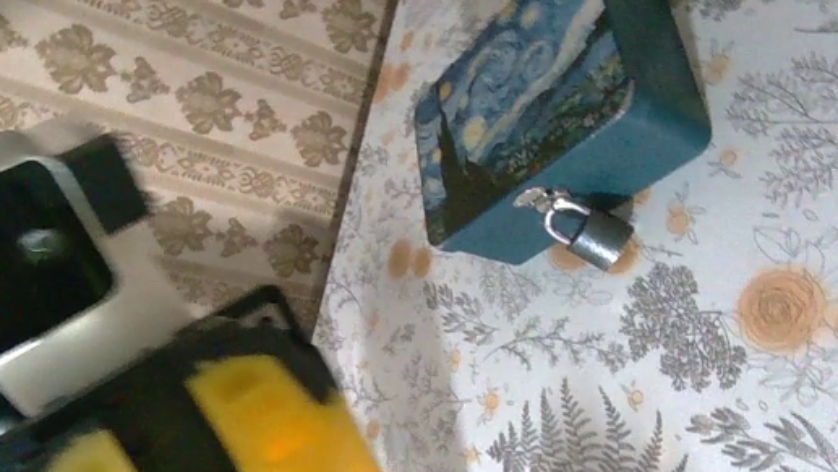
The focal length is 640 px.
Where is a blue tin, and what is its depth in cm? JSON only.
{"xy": [550, 59], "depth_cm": 36.1}
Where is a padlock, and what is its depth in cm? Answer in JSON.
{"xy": [594, 232], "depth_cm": 38.0}
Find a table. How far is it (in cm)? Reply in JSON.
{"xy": [793, 450], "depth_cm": 29.0}
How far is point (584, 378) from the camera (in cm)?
39.9
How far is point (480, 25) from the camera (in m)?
0.558
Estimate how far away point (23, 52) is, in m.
0.609
